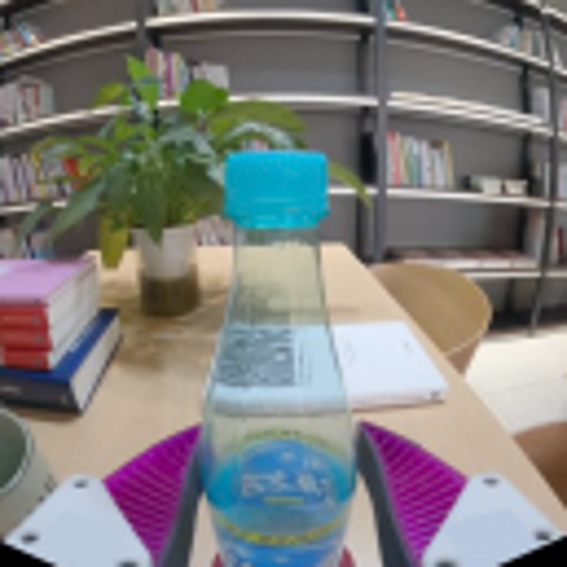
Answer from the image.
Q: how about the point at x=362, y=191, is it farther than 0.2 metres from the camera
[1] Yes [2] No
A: 1
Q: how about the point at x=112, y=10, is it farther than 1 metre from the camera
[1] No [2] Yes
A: 2
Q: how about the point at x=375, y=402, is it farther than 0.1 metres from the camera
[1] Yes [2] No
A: 1
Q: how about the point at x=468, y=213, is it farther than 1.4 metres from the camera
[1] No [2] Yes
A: 2
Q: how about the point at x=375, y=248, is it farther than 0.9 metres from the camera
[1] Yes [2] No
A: 1
